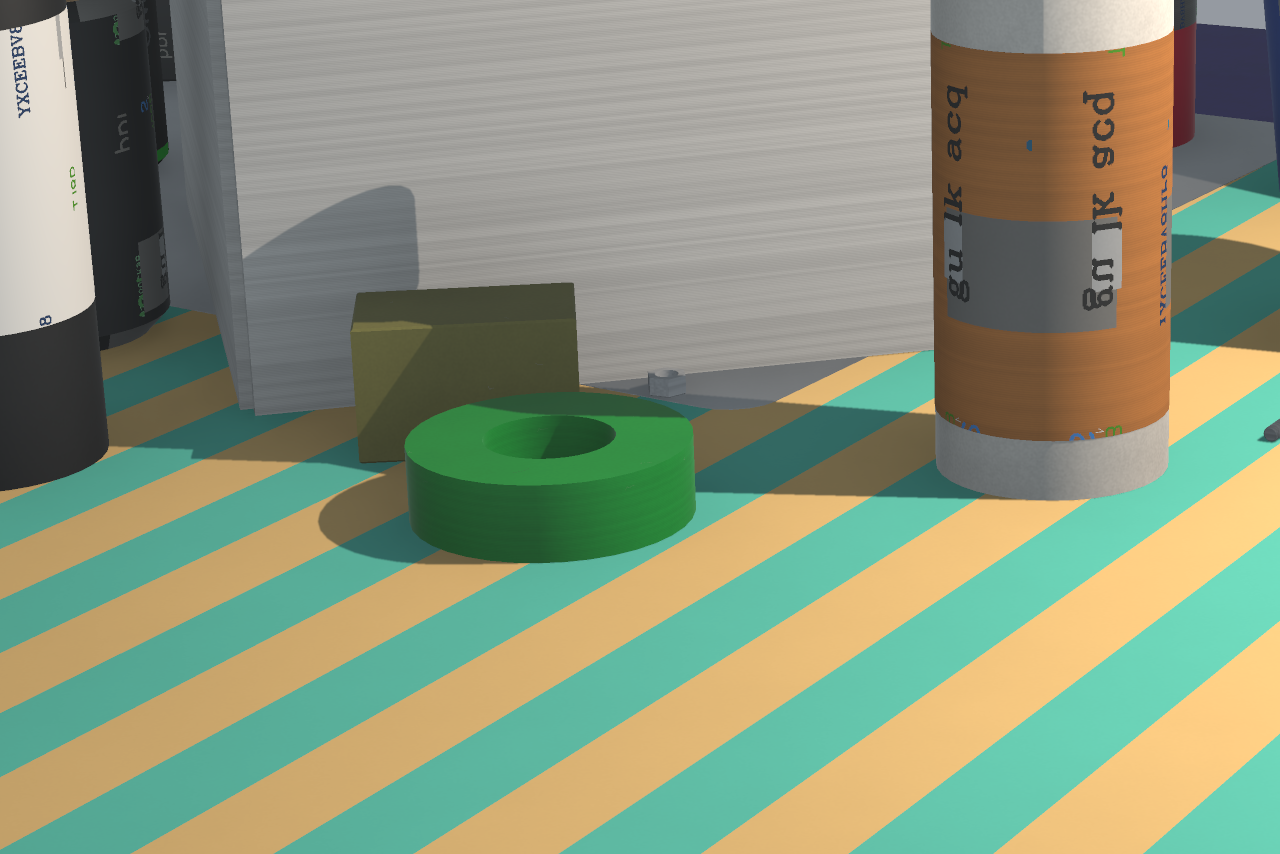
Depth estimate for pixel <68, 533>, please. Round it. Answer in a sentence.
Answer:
The distance between the lens and pixel <68, 533> is 78 cm.
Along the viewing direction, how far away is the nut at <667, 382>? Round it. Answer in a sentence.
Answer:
Along the camera's viewing axis, the nut at <667, 382> is 86 cm out.
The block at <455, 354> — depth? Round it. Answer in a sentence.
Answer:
The block at <455, 354> has a depth from the camera of 81 cm.
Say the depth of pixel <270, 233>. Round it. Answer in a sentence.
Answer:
From the viewpoint of this photo, pixel <270, 233> is 85 cm away.
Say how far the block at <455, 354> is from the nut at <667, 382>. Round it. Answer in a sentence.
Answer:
The real-world distance between the block at <455, 354> and the nut at <667, 382> is approximately 7 cm.
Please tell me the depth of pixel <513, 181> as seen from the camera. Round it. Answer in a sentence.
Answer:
The image puts pixel <513, 181> at a depth of 86 cm.
